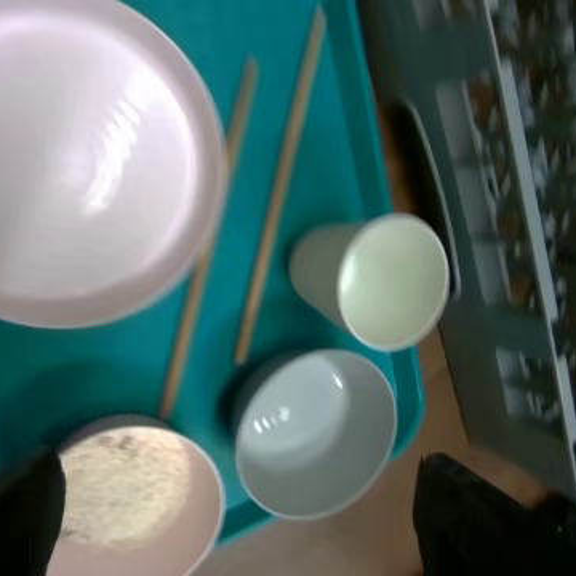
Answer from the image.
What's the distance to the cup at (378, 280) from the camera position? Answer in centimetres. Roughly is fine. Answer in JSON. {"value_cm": 30}
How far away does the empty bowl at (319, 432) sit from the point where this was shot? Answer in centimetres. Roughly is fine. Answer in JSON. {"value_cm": 40}
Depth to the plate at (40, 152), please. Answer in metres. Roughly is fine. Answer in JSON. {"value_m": 0.30}
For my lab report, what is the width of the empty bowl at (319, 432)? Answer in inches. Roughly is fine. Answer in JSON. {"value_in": 5}
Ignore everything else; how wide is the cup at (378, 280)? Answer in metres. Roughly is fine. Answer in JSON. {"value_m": 0.09}
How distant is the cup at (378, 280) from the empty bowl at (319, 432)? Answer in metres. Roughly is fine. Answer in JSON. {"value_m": 0.15}
